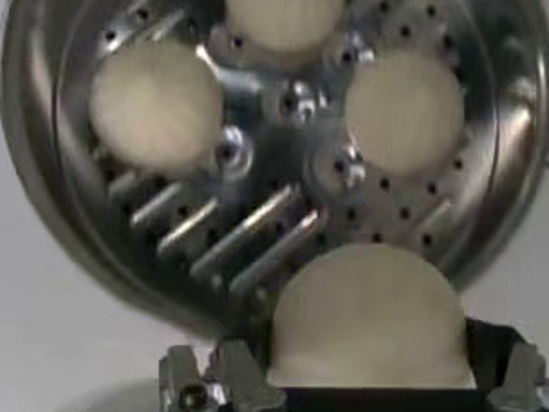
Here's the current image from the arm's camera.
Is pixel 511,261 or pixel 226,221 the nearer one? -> Pixel 226,221.
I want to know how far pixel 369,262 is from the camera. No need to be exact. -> 23 cm.
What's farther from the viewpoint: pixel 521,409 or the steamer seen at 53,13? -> The steamer seen at 53,13.
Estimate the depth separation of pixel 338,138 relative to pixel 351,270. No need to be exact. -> 15 cm.
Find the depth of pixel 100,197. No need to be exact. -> 37 cm.
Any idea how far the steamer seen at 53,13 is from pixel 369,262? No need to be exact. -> 24 cm.
